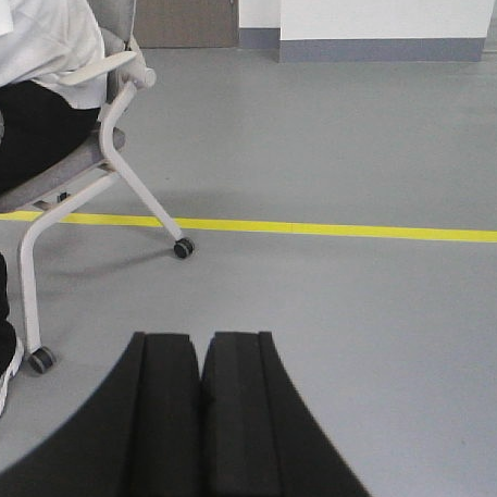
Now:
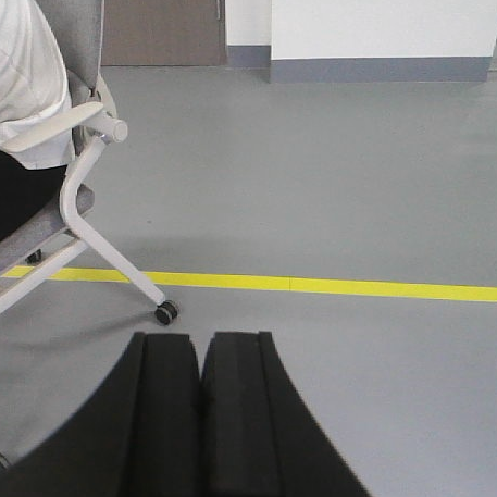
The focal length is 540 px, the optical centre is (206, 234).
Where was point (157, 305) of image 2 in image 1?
[175, 240]
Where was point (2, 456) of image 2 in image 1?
[48, 349]
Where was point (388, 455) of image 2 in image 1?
[369, 352]
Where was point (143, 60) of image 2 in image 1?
[159, 42]
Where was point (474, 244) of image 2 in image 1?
[457, 196]
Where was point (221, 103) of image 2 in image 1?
[232, 80]
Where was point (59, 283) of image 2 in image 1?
[90, 226]
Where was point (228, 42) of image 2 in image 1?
[241, 25]
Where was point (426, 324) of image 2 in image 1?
[409, 258]
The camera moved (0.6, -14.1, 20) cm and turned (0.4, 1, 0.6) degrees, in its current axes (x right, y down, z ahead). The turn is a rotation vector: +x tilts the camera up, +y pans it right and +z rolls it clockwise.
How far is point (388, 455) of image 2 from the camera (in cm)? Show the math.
Match in image 1: (369, 352)
Lens distortion: small
Corrected for the turn = (369, 352) rotated by (-0.4, -1, -0.6) degrees = (360, 354)
Shift in y = 354 − 455 = -101 px
Pixels from centre = 354 − 234 = 120 px
Depth = (focal length × move down − pixels from centre × move ahead) ÷ shift = (540 × (-14.1) − 120 × 20) ÷ (-101) = (-7614 − 2400) ÷ (-101) = -10014 ÷ (-101) = 99.1 cm
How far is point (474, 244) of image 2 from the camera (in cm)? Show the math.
Match in image 1: (457, 196)
Lens distortion: small
Corrected for the turn = (457, 196) rotated by (-0.4, -1, -0.6) degrees = (445, 198)
Shift in y = 198 − 244 = -46 px
Pixels from centre = 198 − 234 = -36 px
Depth = (focal length × move down − pixels from centre × move ahead) ÷ shift = (540 × (-14.1) − (-36) × 20) ÷ (-46) = (-7614 − (-720)) ÷ (-46) = -6894 ÷ (-46) = 149.9 cm
